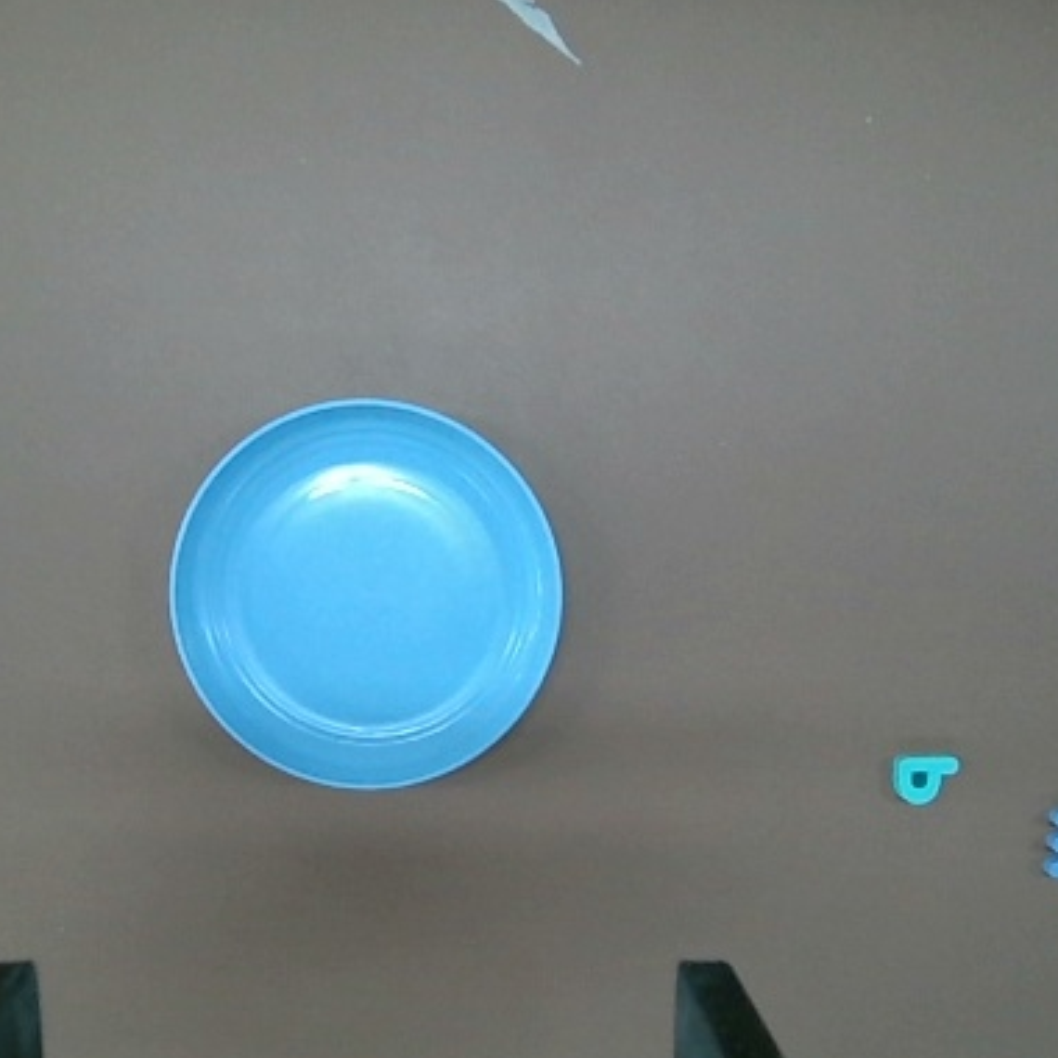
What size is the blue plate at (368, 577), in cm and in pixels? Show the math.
True span ≈ 19.6 cm
Opposite edges: (171, 594), (561, 594)
Span in the image = 561 - 171 = 390 px
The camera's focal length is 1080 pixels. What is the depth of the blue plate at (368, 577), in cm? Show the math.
Depth = focal length * true span / span in the image = 1080 * 19.6 / 390 = 54.3 cm
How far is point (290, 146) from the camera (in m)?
0.544
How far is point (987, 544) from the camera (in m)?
0.556
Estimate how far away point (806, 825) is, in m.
0.573
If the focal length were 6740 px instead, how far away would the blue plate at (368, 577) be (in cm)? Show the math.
Depth = focal length * true span / span in the image = 6740 * 19.6 / 390 = 338.7 cm
